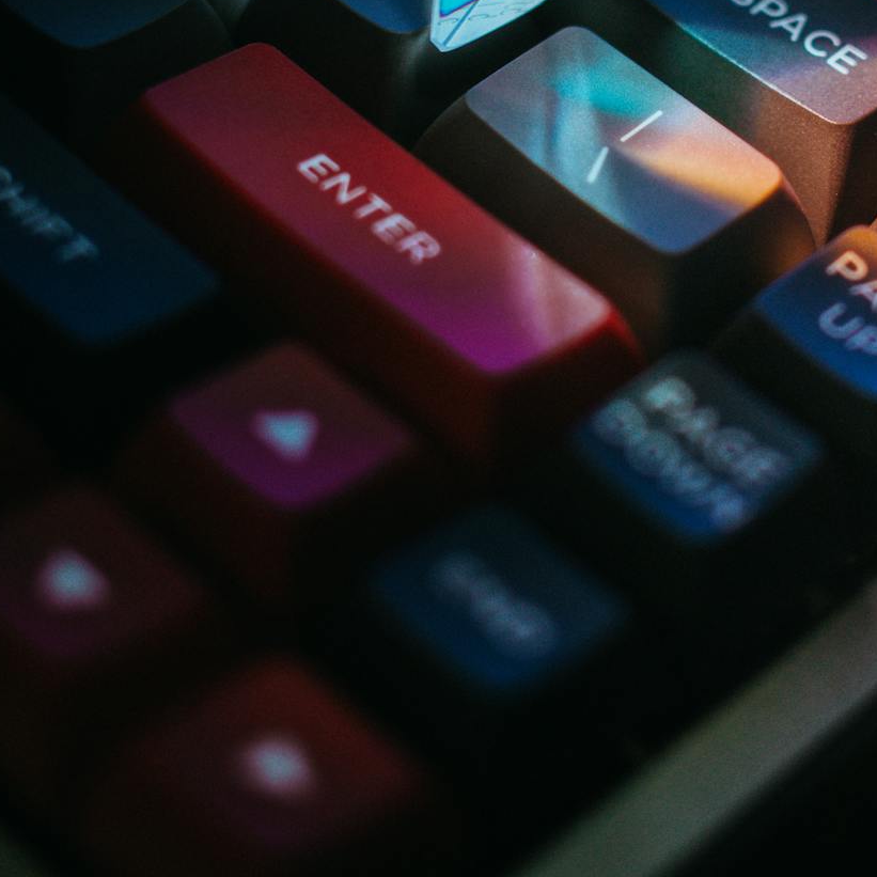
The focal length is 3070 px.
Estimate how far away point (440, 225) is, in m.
0.199
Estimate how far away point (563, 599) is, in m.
0.181
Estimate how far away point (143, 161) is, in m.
0.204
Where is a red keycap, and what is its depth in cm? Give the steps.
Pixel: (371, 254)
Opposite edges: (145, 94), (584, 406)
Size in pixels = √((584 - 145)² + (406 - 94)²) = 539 px
True size ≈ 3.5 cm
Distance from the camera = focal length · true size / size in pixels = 3070 · 3.5 / 539 = 19.9 cm
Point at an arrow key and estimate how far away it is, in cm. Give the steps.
Pixel: (281, 475)
Opposite edges: (125, 455), (436, 492)
Size in pixels = √((436 - 125)² + (492 - 455)²) = 313 px
True size ≈ 1.9 cm
Distance from the camera = focal length · true size / size in pixels = 3070 · 1.9 / 313 = 18.6 cm
